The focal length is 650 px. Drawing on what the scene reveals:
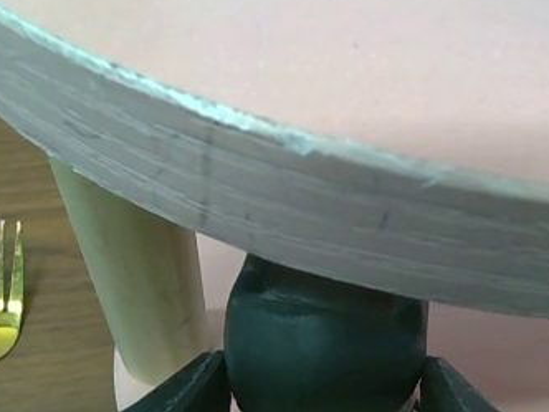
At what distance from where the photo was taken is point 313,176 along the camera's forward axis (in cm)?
4.8

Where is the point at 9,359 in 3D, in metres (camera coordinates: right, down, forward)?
(-0.100, 0.059, 0.253)

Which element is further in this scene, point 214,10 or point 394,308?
point 394,308

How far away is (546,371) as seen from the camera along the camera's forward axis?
0.213 meters

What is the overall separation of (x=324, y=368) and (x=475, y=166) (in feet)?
0.241

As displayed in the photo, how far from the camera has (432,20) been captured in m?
0.057

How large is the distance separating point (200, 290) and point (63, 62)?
0.146m

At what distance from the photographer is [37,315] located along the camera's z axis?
26.6 cm

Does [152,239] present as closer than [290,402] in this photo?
No

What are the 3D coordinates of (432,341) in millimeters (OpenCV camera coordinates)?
(56, 48, 223)

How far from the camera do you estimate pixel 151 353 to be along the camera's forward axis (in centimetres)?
19.7

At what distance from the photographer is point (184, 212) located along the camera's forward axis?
0.058 metres

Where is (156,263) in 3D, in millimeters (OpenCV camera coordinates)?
(-29, 15, 166)

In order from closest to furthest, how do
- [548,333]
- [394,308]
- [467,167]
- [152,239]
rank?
[467,167] < [394,308] < [152,239] < [548,333]

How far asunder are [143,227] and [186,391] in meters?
0.047

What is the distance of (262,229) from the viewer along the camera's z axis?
0.055m

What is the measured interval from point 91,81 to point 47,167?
287mm

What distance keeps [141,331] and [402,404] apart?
9.0cm

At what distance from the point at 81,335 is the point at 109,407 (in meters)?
0.035

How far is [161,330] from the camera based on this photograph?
0.188 meters

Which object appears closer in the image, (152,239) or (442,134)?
(442,134)

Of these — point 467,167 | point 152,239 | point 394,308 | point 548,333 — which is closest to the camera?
point 467,167

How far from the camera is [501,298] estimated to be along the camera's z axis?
52mm
